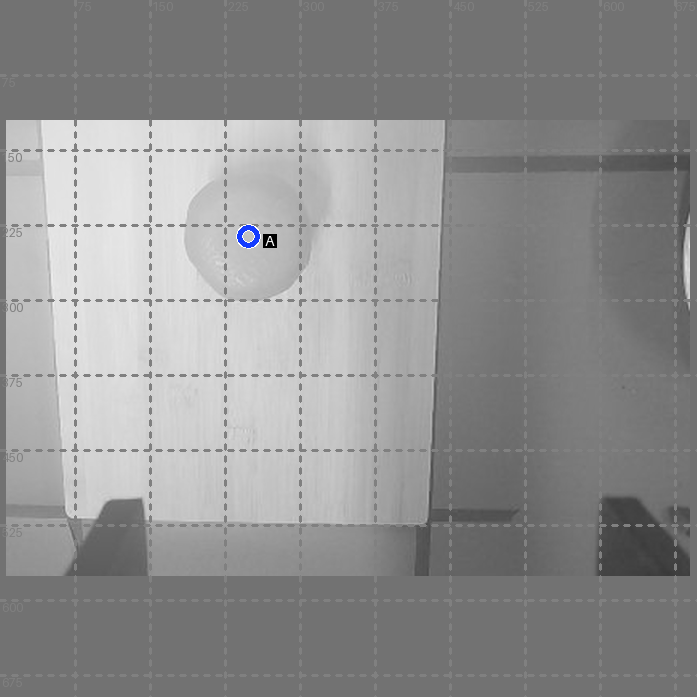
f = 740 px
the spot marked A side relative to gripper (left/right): left
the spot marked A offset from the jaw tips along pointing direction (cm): 23.1
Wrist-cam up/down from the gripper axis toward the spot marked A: up
